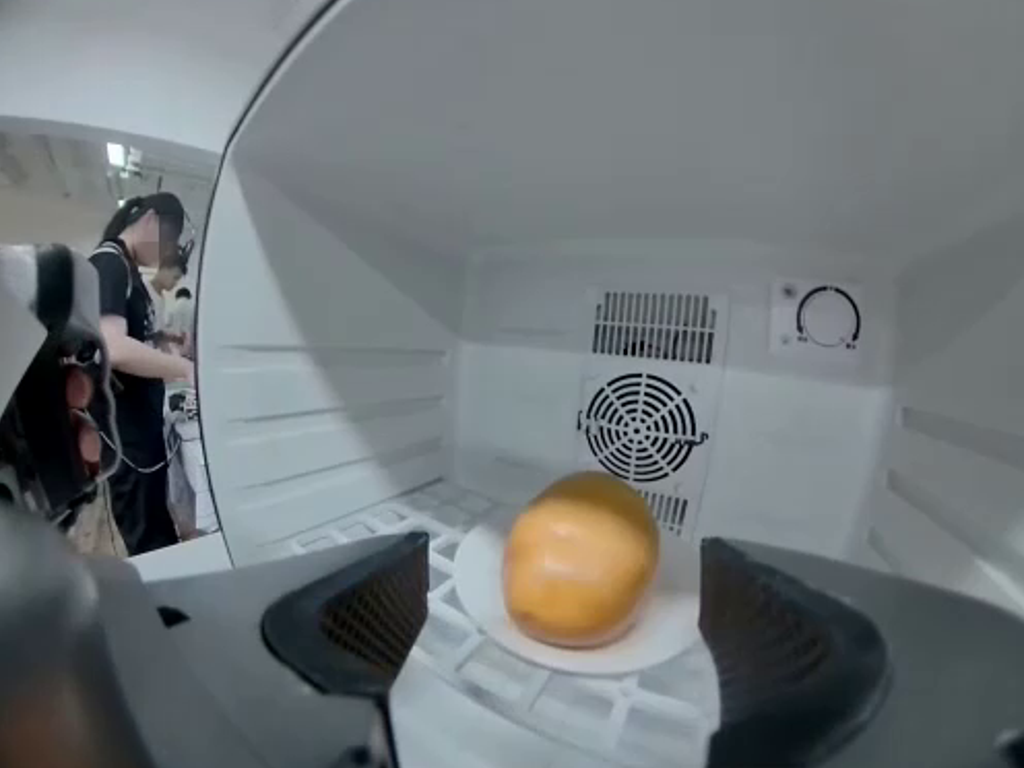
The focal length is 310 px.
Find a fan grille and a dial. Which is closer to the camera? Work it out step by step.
Fan grille: pixel (653, 422), depth ≈ 22.9 cm
Dial: pixel (828, 314), depth ≈ 17.4 cm
Compare the depths: 17.4 < 22.9
Closer to the camera: dial
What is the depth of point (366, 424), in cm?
21.9
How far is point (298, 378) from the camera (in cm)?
17.2
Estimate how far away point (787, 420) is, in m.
0.192
